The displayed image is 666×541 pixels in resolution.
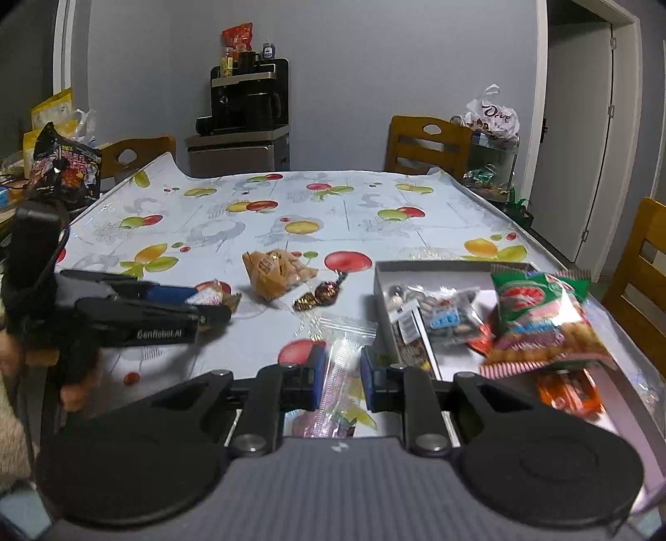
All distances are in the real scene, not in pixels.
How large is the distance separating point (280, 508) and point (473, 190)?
153.3 cm

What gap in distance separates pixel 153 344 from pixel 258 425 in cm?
14.7

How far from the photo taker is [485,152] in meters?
1.326

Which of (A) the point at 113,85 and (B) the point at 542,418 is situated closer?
(B) the point at 542,418

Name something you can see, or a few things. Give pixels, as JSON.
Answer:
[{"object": "clear slim plastic packet", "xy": [339, 366]}]

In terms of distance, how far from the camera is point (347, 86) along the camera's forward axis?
1.313 metres

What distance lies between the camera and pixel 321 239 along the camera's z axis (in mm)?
452

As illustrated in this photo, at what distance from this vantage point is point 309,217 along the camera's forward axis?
52.3 centimetres

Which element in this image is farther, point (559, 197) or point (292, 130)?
point (559, 197)

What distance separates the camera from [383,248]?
42.9 cm

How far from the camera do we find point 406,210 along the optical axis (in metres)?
0.560

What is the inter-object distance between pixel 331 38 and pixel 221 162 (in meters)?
0.822

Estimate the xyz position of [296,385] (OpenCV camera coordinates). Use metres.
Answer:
(-0.014, 0.034, 0.093)

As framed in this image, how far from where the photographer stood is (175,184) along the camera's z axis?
70.9cm

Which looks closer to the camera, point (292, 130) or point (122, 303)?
point (122, 303)

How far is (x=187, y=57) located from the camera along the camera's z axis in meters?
1.217

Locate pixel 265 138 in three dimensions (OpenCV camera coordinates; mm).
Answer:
(-302, -577, 1158)

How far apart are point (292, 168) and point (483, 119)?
991mm
